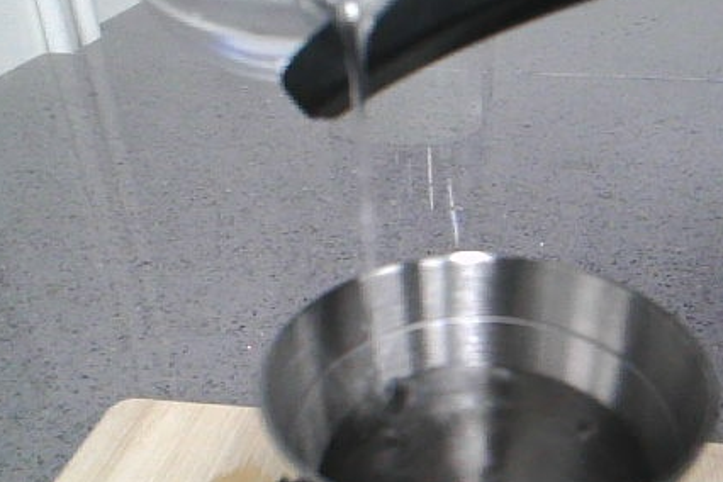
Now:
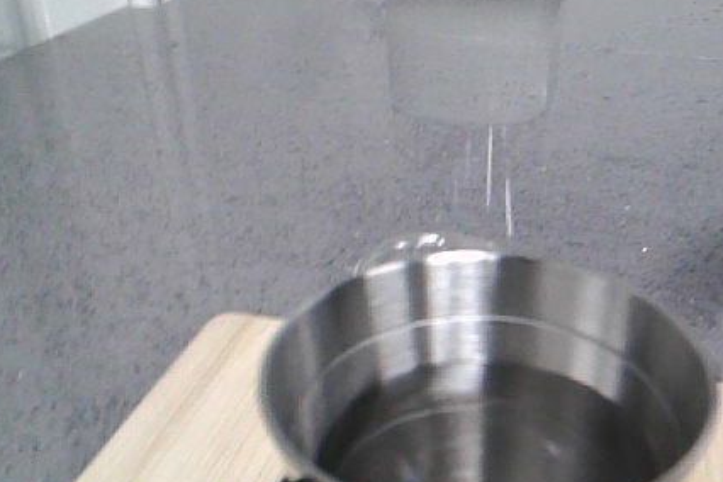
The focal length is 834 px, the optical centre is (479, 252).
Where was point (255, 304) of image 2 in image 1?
[161, 382]
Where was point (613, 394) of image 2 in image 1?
moved
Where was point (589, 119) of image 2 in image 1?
[508, 150]
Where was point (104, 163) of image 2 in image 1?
[14, 233]
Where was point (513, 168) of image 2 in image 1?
[430, 210]
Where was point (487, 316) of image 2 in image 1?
moved
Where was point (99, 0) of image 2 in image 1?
[14, 52]
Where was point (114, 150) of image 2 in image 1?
[25, 217]
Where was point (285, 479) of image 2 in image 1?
on the gripper
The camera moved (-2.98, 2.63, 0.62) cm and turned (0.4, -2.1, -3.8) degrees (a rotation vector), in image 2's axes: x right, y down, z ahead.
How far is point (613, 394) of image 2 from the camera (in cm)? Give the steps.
In image 1: it moved, so can't triangulate
Estimated depth ≈ 10.9 cm
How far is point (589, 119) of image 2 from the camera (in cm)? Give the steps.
In image 1: (508, 150)
Lens distortion: small
Corrected for the turn = (508, 150) rotated by (-0.4, 2.1, 3.8) degrees = (545, 159)
Parallax in x = 545 − 589 = -44 px
Pixels from centre = 545 − 479 = 66 px
Depth = (focal length × move right − pixels from centre × move ahead) ÷ parallax = (834 × (-2.98) − 66 × 0.62) ÷ (-44) = (-2485.32 − 40.92) ÷ (-44) = -2526.24 ÷ (-44) = 57.4 cm
